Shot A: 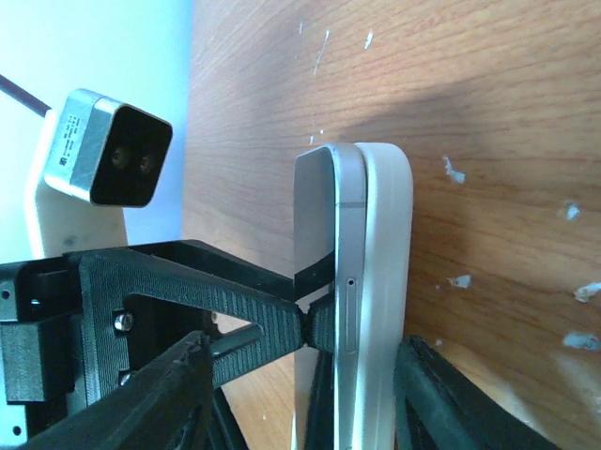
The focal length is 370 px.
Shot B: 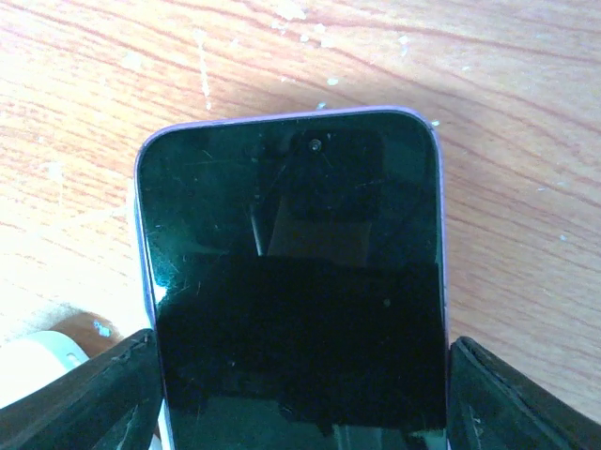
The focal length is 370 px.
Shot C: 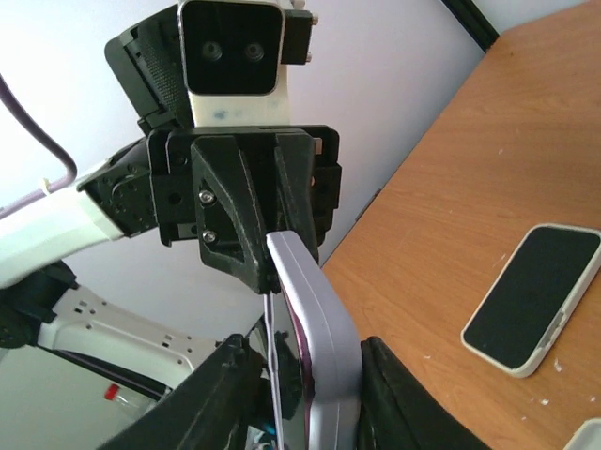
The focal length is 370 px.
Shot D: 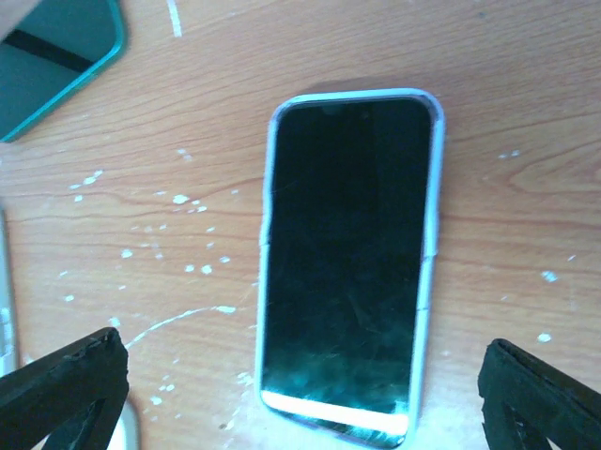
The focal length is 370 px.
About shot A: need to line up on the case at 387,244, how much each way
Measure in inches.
1 inch right and 1 inch up in the end effector's frame.
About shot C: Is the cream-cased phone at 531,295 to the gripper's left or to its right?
I'd say right.
